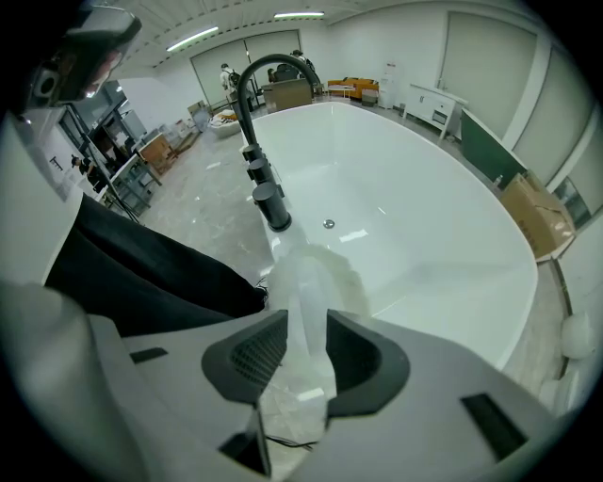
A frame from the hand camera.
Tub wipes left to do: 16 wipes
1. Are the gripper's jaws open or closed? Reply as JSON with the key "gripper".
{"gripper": "open"}
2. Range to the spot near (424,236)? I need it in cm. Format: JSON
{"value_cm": 57.1}
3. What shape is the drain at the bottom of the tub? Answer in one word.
Round
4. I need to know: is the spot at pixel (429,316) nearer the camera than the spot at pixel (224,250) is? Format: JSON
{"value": true}
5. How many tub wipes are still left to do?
16 wipes
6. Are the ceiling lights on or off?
They are on
